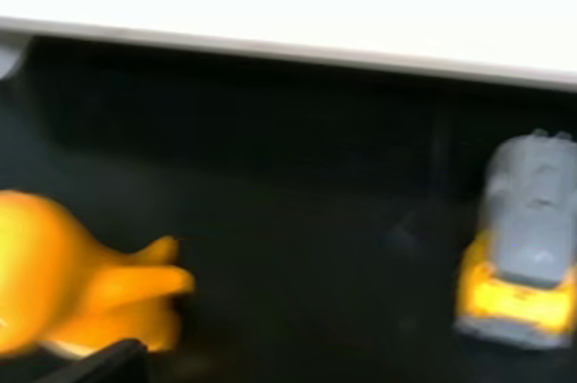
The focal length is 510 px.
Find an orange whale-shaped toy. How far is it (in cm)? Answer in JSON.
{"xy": [8, 283], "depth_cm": 20.0}
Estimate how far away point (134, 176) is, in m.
0.371
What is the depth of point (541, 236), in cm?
24.9
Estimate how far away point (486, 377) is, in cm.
28.6
